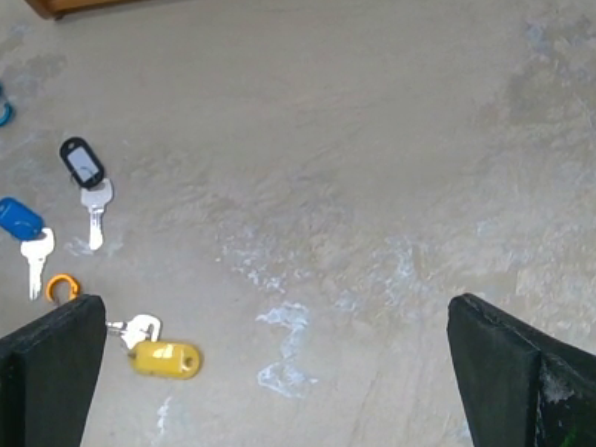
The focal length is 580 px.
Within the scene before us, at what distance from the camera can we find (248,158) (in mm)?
410

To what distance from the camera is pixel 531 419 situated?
3.99 inches

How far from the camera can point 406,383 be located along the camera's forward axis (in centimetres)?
34.5

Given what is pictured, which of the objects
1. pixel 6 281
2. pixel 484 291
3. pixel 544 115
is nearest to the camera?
pixel 484 291

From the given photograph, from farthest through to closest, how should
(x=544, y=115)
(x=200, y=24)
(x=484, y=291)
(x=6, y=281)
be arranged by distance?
1. (x=200, y=24)
2. (x=6, y=281)
3. (x=544, y=115)
4. (x=484, y=291)

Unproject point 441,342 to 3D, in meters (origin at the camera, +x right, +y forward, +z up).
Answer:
(0.085, 0.349, -0.071)

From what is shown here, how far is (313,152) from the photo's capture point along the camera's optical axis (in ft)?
1.32

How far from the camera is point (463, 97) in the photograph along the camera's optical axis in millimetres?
395

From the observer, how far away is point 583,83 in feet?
1.25

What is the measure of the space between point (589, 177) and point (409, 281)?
0.13 metres

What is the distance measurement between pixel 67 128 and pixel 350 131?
0.22 metres

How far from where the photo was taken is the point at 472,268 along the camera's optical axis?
359 millimetres

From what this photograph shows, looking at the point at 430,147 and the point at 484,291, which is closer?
the point at 484,291

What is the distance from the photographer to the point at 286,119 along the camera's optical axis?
0.41m

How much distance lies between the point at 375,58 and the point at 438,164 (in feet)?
0.30

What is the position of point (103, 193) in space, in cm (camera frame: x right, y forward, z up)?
(-14.2, 42.2, 2.1)

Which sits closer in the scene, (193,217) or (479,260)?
(479,260)

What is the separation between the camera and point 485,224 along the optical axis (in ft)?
1.20

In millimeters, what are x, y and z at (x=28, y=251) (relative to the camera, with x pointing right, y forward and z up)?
(-197, 418, -21)

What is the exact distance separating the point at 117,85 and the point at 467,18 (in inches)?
10.35

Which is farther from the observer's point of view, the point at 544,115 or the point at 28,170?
the point at 28,170

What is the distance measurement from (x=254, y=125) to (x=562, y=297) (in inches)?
9.07

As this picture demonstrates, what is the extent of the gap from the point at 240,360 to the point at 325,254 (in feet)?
0.28
